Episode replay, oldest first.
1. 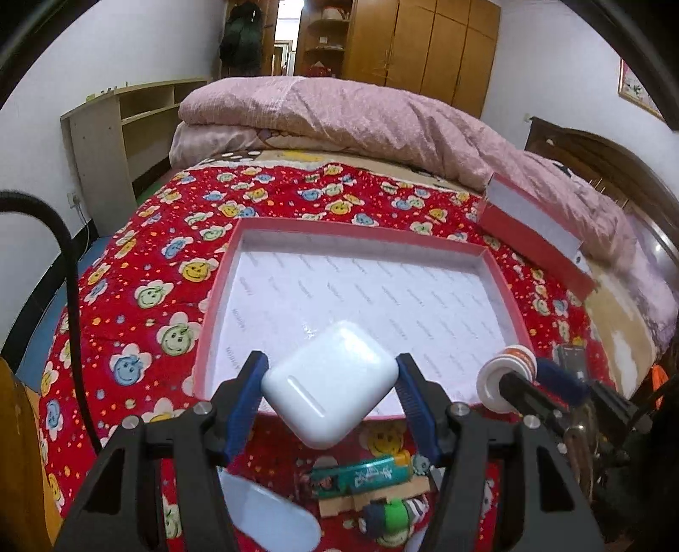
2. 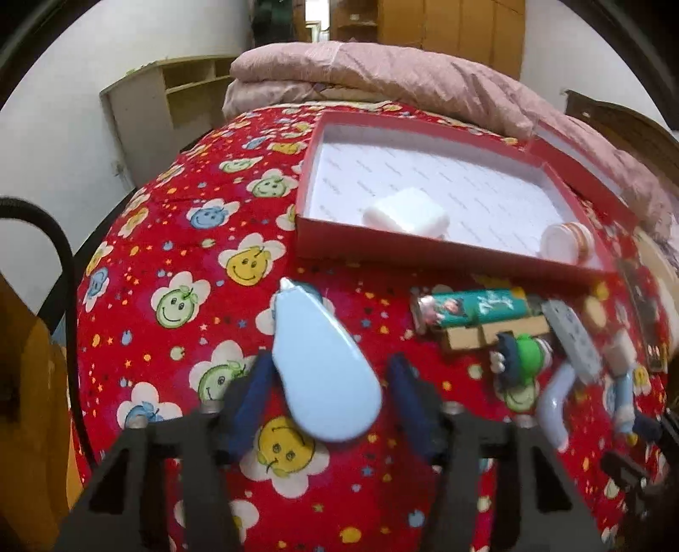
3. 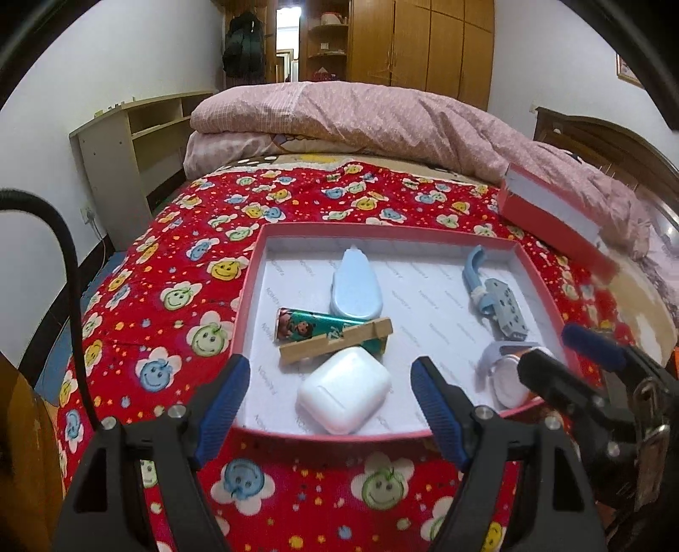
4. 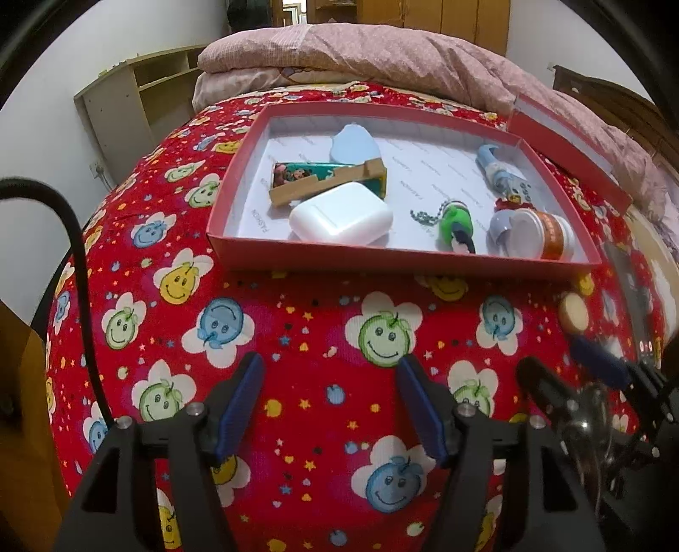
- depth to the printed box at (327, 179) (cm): 16.0
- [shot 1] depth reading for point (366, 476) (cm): 13.7
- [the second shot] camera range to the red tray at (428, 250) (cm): 13.5
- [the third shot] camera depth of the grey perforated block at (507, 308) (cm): 20.1
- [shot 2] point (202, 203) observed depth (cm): 18.5
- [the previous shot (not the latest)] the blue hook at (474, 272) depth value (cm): 22.5
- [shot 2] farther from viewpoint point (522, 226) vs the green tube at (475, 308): point (522, 226)
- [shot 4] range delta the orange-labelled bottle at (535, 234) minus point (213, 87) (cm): -39.2
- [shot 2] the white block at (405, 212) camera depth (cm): 14.9
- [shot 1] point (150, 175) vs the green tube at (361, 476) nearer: green tube at (361, 476)
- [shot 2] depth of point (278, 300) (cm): 13.0
